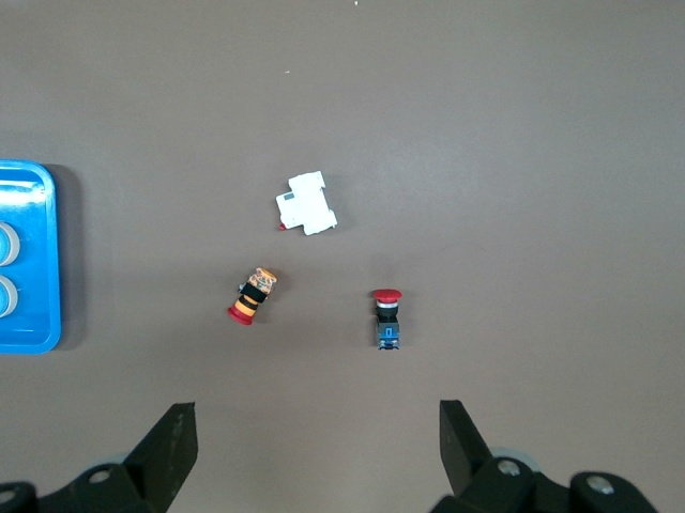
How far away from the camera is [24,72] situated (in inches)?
21.88

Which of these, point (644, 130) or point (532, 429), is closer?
point (644, 130)

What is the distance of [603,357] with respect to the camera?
596 millimetres

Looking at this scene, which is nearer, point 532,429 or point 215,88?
point 215,88

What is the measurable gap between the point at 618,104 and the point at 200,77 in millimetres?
566

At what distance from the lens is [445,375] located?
601 mm

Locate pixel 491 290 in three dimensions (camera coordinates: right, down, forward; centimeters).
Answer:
(20.8, 4.5, 58.6)

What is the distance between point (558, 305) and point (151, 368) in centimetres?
59.5

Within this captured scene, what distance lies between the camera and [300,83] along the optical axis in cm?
55.6

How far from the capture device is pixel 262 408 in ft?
1.993

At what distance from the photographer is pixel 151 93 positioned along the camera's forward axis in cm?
55.8

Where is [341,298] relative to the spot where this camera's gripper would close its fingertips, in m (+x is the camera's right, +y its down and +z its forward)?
(0.007, -0.002, 0.424)

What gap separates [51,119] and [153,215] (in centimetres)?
18.8

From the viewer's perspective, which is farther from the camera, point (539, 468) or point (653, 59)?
point (539, 468)

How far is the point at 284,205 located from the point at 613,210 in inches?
17.91

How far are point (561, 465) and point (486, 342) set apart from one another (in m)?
0.226

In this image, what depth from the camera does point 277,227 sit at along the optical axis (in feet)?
1.894

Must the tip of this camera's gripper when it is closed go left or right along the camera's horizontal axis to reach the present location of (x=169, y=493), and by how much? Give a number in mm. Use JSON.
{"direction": "left", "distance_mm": 43}

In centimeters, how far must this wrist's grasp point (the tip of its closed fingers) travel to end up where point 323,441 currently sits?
49.8

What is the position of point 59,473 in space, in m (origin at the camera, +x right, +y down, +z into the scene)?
(-0.432, 0.327, 0.621)

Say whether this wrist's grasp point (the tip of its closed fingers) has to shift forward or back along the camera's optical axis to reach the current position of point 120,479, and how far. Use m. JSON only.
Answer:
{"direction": "back", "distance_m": 0.062}

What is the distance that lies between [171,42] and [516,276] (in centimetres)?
57.1

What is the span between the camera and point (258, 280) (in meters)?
0.559

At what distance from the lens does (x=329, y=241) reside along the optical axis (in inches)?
22.80

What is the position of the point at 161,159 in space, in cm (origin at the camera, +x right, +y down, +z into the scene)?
(-25.3, -13.6, 56.8)
